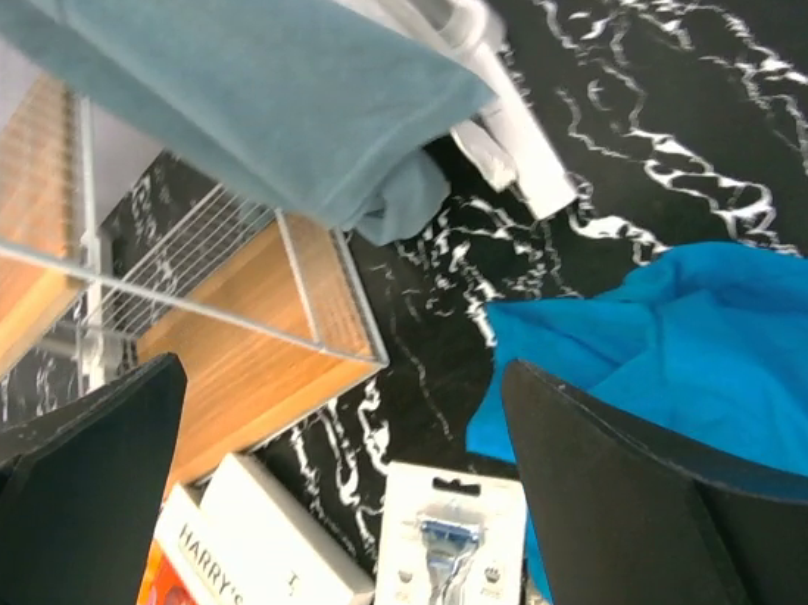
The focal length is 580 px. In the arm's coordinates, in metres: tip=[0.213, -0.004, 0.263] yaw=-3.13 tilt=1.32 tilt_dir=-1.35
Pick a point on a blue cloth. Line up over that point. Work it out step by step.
Blue cloth: pixel (695, 346)
Going straight down, the gripper lands at: (620, 451)
Offset right in the image ≈ 0.058 m
Offset up in the image ≈ 0.036 m
Image right, in the arm's axes = (cos(yaw), sin(yaw)) = (cos(-3.13), sin(-3.13)) = (-1.000, -0.012)
Image up, in the arm's axes = (-sin(yaw), cos(yaw)) = (0.012, -1.000)
Move = offset right * image right + offset up * image up = 0.058 * (-1.000, -0.012) + 0.036 * (0.012, -1.000) = (-0.058, -0.037) m
Goal = tip + move = (0.213, -0.004) + (-0.058, -0.037) = (0.155, -0.041) m
Length of the move = sqrt((-0.058)^2 + (-0.037)^2) = 0.069 m
Lined up to begin with (within 0.02 m)? 0.069 >= 0.02, so no
